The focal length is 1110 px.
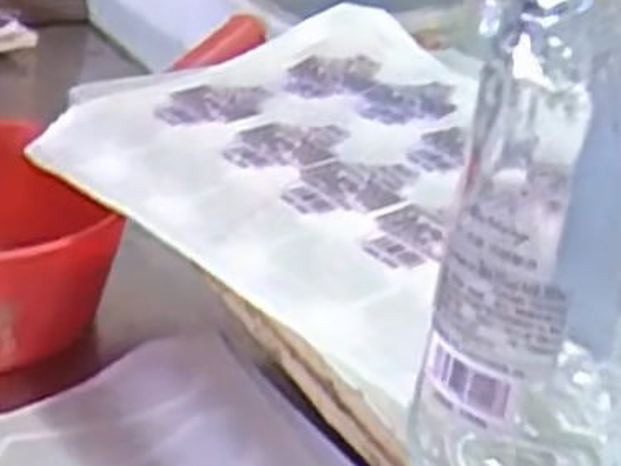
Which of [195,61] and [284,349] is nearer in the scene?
[284,349]

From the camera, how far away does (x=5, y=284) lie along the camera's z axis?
21.52 inches

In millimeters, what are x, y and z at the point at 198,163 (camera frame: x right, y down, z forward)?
(-58, -36, 577)

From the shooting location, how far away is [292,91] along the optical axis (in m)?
0.677

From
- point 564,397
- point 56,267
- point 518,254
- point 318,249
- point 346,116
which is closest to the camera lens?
point 518,254

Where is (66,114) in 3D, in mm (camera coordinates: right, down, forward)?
(-136, -67, 623)

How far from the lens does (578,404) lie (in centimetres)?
35.2

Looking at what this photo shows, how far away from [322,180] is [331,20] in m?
0.225

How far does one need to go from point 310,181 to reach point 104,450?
0.162 meters

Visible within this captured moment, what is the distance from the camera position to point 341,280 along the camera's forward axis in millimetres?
471

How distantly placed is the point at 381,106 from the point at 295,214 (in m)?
0.157

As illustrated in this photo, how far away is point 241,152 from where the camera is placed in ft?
1.929

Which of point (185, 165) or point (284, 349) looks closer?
point (284, 349)

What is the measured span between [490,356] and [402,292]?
0.150 metres

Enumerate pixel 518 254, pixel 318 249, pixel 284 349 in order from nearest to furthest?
pixel 518 254, pixel 284 349, pixel 318 249

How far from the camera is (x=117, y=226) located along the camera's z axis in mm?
558

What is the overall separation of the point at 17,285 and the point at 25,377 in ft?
0.215

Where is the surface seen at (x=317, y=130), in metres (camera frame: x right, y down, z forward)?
(0.004, -0.057, 0.616)

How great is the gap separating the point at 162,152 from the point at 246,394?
0.136 meters

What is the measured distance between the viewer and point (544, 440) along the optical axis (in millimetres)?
351

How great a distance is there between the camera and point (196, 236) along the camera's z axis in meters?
0.504

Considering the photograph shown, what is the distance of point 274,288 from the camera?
0.472 m

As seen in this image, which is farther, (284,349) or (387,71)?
(387,71)
